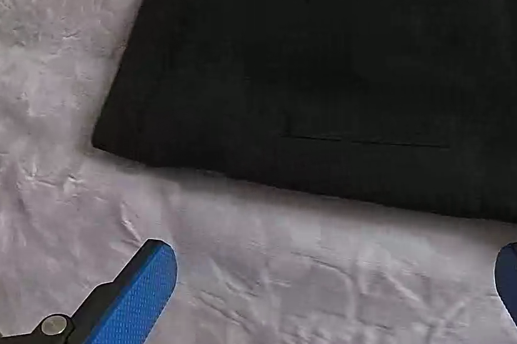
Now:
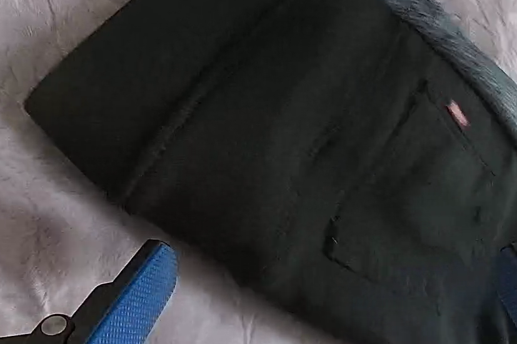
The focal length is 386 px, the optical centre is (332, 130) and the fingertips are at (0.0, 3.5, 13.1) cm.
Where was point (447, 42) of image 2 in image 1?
out of view
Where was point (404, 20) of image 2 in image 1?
out of view
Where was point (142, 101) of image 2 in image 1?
[131, 112]
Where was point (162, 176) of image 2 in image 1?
[155, 143]
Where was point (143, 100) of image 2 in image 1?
[131, 111]
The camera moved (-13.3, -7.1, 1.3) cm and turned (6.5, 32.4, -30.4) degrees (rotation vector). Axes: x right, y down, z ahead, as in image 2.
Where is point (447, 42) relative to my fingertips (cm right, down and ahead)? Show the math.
Match in image 1: out of view, so can't triangulate
Depth ≈ 21.1 cm
Right of the camera ≈ 6.6 cm
Down from the camera ≈ -5.1 cm
From the fingertips = (right, down, depth) − fingertips = (6.6, -5.1, 21.1) − (0.0, 3.5, 13.1) = (6.6, -8.6, 8.0) cm
Would closing now pinch that exact spot? no
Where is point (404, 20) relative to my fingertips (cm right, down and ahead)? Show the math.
Match in image 1: out of view, so can't triangulate
Depth ≈ 19.3 cm
Right of the camera ≈ 3.7 cm
Down from the camera ≈ -5.7 cm
From the fingertips = (right, down, depth) − fingertips = (3.7, -5.7, 19.3) − (0.0, 3.5, 13.1) = (3.7, -9.2, 6.2) cm
Would closing now pinch that exact spot? no
